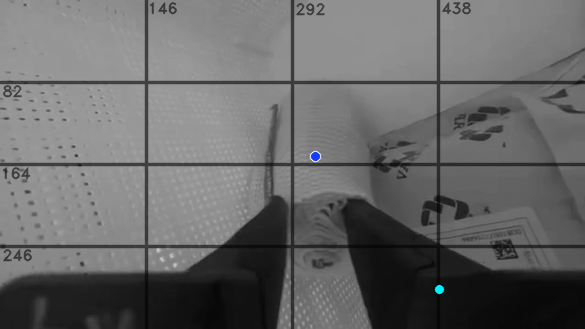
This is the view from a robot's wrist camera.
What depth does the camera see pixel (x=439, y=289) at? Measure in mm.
51
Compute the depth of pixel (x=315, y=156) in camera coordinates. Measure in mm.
110
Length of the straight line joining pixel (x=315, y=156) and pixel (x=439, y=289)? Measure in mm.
66
